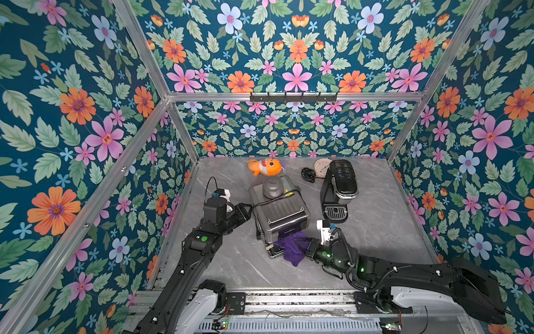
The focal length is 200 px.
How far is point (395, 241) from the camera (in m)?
0.91
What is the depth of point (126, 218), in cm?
74.5
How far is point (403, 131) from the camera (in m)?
1.09
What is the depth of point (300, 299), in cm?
76.8
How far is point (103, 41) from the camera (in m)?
0.65
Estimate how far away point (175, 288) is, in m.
0.45
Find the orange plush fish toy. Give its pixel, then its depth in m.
(269, 166), 1.068 m
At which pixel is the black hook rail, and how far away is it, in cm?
(268, 98), 93.5 cm
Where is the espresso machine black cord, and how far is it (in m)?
(299, 194), 0.760 m
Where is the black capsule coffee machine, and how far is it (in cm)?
(339, 184), 82.0 cm
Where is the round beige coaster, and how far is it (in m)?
(321, 166), 1.154 m
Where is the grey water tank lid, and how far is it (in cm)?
(272, 186), 70.5 cm
